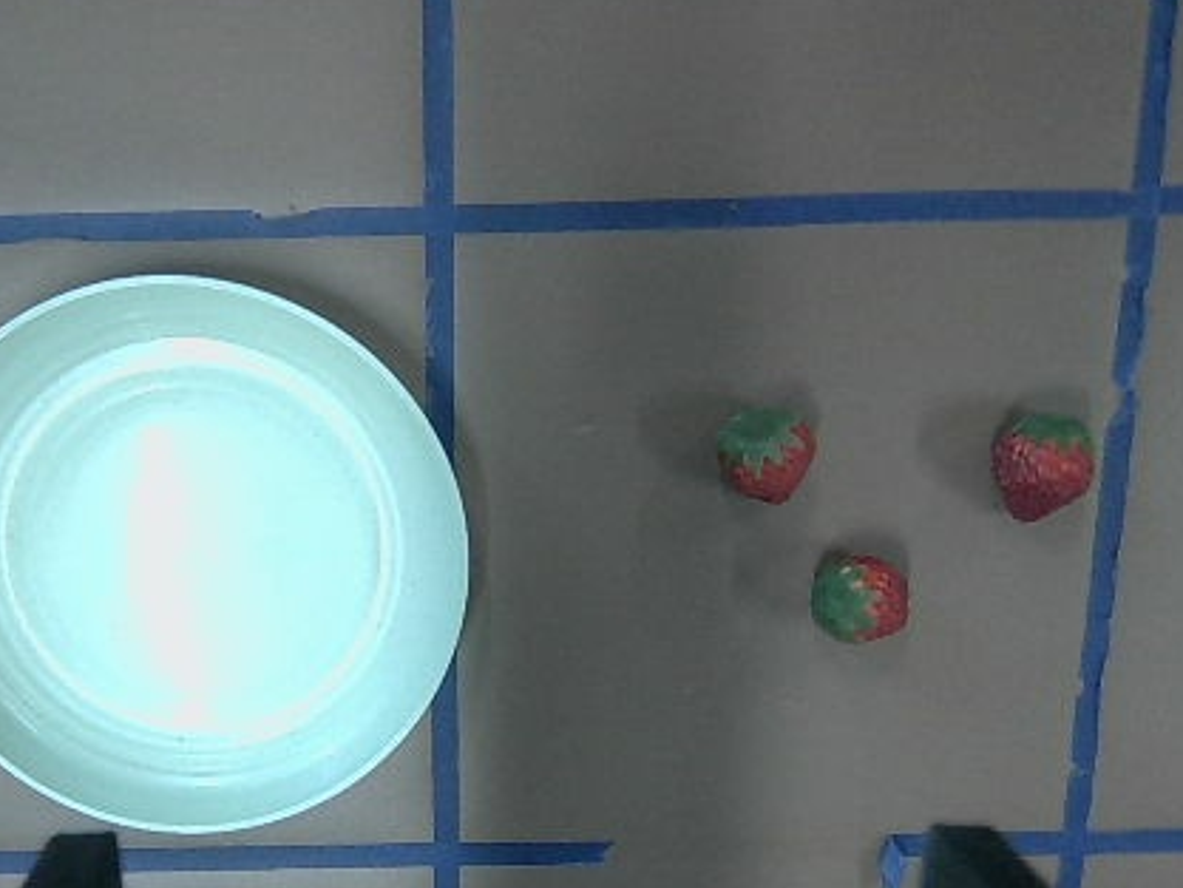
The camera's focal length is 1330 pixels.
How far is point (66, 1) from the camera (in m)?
0.43
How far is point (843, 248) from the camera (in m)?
0.45
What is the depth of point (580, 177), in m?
0.44
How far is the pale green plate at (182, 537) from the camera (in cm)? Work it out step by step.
True span ≈ 19.5 cm
Opposite edges: (180, 279), (180, 829)
Span in the image = 829 − 279 = 550 px
Distance from the camera = focal length × true span ÷ span in the image = 1330 × 19.5 ÷ 550 = 47.2 cm
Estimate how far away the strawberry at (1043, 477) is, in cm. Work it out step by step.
True span ≈ 3.4 cm
Opposite edges: (1043, 415), (1043, 517)
Span in the image = 517 − 415 = 102 px
Distance from the camera = focal length × true span ÷ span in the image = 1330 × 3.4 ÷ 102 = 44.3 cm
